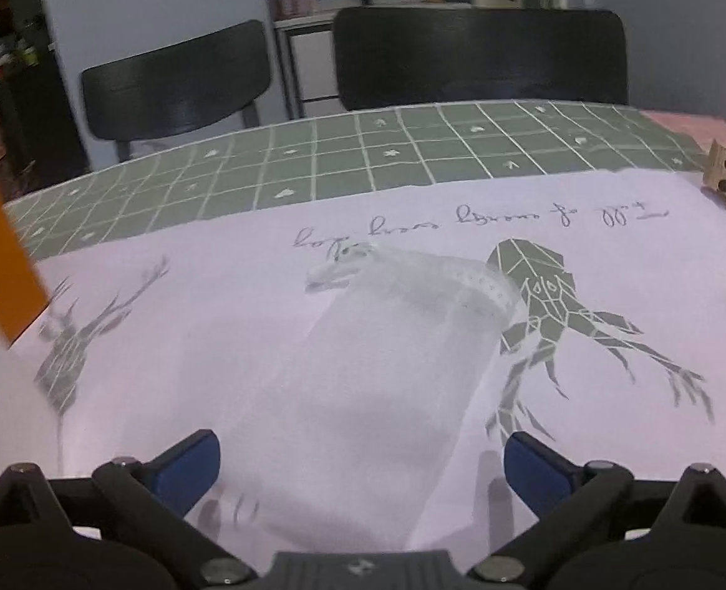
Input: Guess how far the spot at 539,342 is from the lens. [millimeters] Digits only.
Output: 193
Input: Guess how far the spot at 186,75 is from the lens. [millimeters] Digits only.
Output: 780
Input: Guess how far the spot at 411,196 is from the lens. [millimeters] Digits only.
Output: 318
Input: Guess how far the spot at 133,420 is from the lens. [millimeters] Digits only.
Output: 188
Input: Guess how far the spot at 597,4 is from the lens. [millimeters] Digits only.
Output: 747
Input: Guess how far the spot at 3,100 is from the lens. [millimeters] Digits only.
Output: 1946
